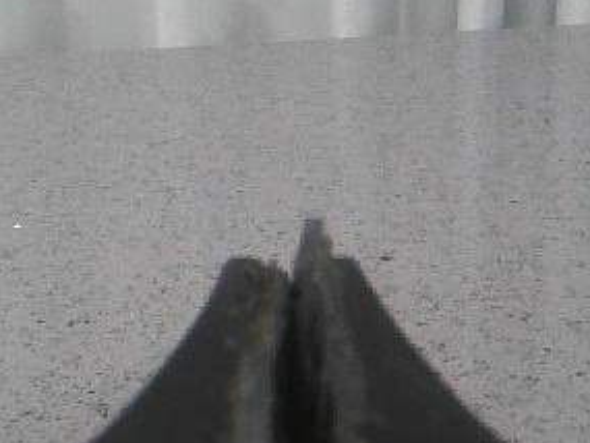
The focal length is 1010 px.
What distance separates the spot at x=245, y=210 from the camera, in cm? It's 53.3 cm away.
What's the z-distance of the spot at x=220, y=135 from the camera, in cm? That's 62.1 cm.
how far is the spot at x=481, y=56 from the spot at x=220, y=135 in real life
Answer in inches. Estimated: 8.9 in.
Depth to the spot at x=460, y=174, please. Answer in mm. Around 563 mm.
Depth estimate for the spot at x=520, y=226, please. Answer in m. Depth: 0.509 m.
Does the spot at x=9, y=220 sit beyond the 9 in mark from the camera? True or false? True.
